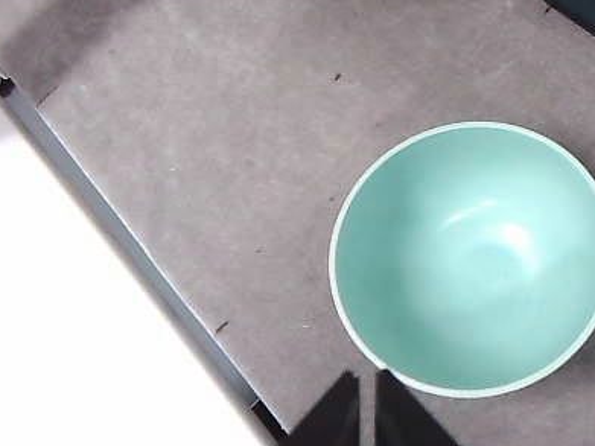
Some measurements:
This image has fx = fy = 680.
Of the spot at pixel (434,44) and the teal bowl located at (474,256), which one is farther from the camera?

the spot at pixel (434,44)

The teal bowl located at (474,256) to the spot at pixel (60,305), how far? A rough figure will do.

roughly 25 centimetres

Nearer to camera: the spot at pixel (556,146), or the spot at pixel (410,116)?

the spot at pixel (556,146)

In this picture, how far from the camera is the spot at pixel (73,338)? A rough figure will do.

roughly 41 centimetres

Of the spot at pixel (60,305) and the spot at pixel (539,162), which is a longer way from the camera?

the spot at pixel (60,305)

